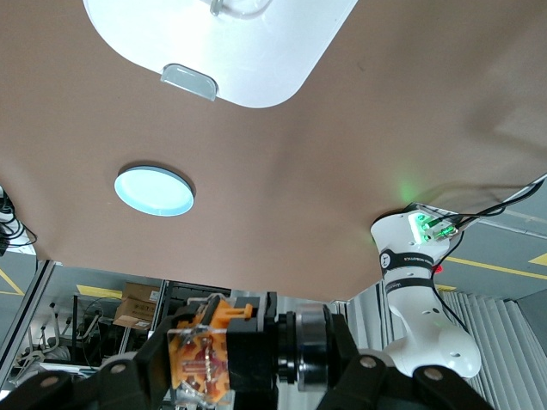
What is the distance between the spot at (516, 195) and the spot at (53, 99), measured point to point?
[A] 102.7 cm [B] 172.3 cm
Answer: [A]
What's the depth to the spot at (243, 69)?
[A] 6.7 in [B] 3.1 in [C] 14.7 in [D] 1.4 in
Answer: [C]
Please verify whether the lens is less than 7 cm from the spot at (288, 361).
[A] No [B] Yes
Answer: [A]
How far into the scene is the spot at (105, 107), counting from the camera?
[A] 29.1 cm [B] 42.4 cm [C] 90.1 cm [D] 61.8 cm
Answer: [D]
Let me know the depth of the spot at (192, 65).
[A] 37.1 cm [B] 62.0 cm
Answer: [A]
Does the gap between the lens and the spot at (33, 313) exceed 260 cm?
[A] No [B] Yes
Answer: [A]
